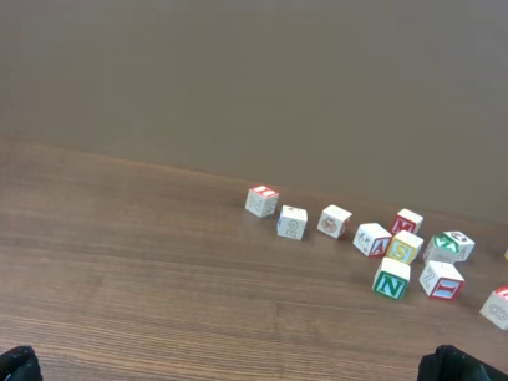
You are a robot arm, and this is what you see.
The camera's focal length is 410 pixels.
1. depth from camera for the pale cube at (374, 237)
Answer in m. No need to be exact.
About 0.49 metres.
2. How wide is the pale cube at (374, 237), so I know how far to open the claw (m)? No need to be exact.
I'd put it at 0.04 metres.
